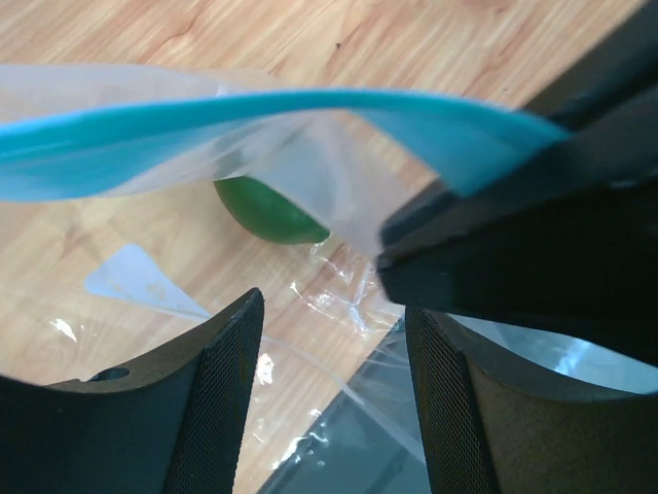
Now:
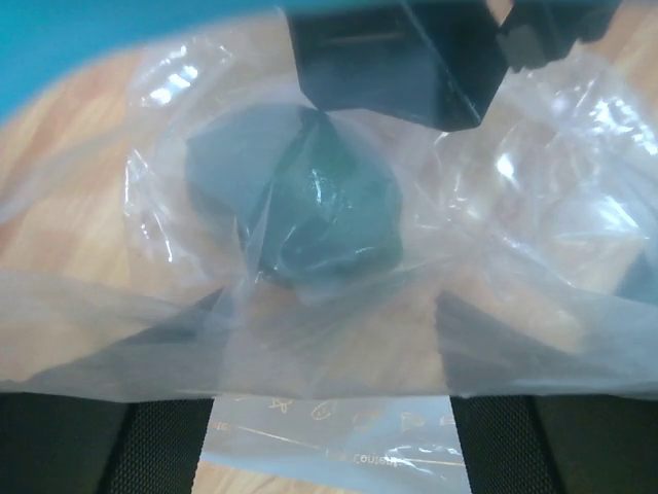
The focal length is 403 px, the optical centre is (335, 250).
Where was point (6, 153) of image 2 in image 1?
out of view
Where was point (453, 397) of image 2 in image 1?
on the gripper
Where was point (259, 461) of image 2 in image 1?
hidden
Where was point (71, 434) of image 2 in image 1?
on the gripper
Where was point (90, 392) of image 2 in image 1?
on the gripper
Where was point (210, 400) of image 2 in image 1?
on the gripper
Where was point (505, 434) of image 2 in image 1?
on the gripper
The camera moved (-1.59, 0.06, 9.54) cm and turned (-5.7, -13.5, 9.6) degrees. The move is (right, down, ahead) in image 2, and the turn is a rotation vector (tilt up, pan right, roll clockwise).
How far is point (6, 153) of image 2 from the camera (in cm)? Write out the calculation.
Match in image 1: out of view, so can't triangulate
Depth ~ 19.2 cm
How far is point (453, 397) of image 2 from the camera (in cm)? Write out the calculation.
Match in image 1: it moves with the camera, so can't triangulate
Depth ~ 12.9 cm
